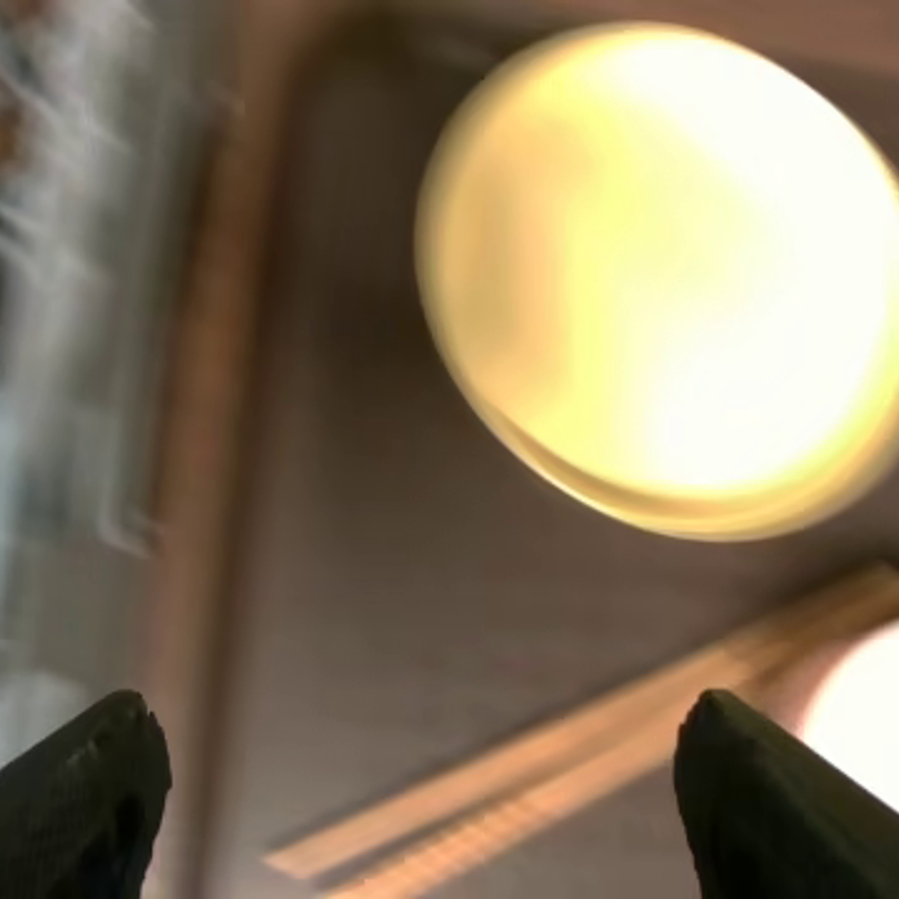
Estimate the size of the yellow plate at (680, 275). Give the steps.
Actual span ≈ 20.8 cm
Edge pixels: (482, 87), (876, 481)
Span in the image = √((876 - 482)² + (481 - 87)²) = 557 px
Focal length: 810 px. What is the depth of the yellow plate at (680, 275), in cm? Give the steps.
Depth = focal length · actual span / span in the image = 810 · 20.8 / 557 = 30.2 cm
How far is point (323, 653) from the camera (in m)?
0.27
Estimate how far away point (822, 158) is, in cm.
31.0
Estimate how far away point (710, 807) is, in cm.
8.6
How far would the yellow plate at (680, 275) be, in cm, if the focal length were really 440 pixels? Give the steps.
Depth = focal length · actual span / span in the image = 440 · 20.8 / 557 = 16.4 cm
